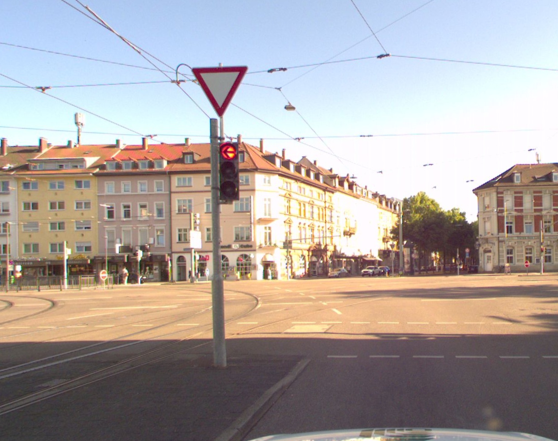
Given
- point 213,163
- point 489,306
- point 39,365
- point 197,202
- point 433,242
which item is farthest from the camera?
point 433,242

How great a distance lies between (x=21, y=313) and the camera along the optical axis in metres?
17.5

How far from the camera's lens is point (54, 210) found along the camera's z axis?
6812 centimetres

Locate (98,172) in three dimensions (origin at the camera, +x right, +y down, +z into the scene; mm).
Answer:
(-22281, -5839, 66437)

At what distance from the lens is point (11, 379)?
6.67 m

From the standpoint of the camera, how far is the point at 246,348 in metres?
7.88

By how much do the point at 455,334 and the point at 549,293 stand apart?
11.2 metres

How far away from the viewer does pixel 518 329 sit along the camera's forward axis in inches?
335

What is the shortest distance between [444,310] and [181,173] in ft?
181

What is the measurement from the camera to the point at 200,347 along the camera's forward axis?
8.28 m

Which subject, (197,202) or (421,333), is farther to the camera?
(197,202)

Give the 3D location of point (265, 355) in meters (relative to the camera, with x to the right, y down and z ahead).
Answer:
(-0.16, 2.12, 7.13)

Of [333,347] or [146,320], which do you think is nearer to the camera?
[333,347]

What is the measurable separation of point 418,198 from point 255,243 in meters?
25.5

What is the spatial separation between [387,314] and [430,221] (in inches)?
2220

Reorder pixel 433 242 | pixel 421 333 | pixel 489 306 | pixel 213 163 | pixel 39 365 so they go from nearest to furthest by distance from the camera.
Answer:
1. pixel 213 163
2. pixel 39 365
3. pixel 421 333
4. pixel 489 306
5. pixel 433 242

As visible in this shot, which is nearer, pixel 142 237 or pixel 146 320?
pixel 146 320

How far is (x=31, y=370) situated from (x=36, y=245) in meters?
66.7

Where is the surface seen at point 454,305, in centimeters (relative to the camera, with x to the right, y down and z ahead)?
(582, 274, 1365)

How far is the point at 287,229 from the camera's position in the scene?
6419 centimetres

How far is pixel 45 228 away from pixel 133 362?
66731mm

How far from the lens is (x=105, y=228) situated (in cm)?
6604

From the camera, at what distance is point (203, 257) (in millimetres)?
62538
